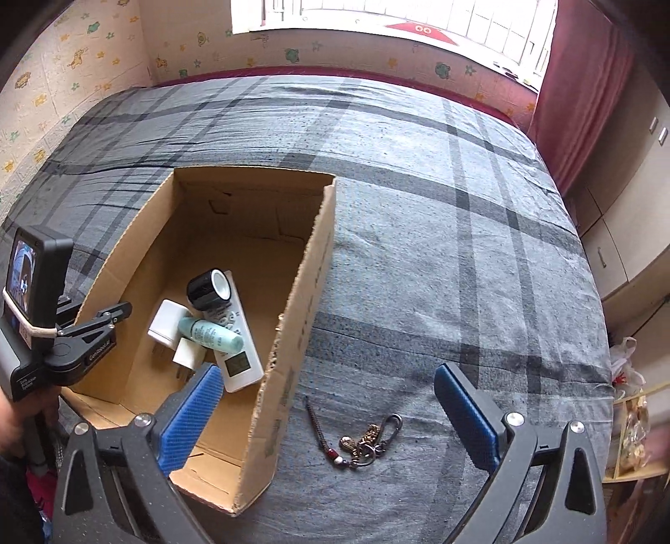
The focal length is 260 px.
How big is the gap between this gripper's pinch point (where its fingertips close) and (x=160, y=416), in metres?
0.087

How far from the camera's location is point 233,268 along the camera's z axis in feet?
1.052

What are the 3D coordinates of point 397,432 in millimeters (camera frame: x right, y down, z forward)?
(70, 148, 234)

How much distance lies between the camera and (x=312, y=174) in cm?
24.8

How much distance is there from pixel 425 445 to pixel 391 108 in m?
0.748

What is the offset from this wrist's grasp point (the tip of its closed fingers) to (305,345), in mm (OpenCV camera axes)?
(-26, 19, 130)

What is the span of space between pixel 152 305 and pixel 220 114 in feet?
1.897

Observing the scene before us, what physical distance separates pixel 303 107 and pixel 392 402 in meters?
0.688

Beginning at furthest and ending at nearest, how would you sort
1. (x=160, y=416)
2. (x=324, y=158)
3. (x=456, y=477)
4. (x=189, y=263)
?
1. (x=324, y=158)
2. (x=189, y=263)
3. (x=456, y=477)
4. (x=160, y=416)

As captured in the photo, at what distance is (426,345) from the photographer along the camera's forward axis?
28.2cm

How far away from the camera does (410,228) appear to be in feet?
1.205

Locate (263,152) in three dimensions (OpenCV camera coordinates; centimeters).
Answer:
(-13.4, -27.5, 44.9)

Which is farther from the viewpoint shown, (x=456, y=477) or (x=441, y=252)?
(x=441, y=252)

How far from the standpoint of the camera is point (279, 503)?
191mm

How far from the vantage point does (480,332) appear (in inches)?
11.38

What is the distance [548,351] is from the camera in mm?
273

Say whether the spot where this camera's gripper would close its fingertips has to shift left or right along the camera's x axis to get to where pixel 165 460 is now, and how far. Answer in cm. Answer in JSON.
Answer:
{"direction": "left", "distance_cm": 5.1}

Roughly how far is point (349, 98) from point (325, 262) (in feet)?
1.946

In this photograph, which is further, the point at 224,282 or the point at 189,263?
the point at 189,263

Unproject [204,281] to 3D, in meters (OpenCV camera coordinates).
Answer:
(-0.127, -0.010, 0.240)

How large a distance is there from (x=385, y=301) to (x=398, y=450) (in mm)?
175

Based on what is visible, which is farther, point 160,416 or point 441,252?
point 441,252

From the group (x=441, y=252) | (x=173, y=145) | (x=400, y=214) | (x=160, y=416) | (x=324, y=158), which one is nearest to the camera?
(x=160, y=416)

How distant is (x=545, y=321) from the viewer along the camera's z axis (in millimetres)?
297

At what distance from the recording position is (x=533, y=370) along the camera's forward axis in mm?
261

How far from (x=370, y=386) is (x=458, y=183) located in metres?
0.414

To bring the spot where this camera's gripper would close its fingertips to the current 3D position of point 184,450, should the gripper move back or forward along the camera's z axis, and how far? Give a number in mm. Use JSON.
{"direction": "back", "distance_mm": 63}
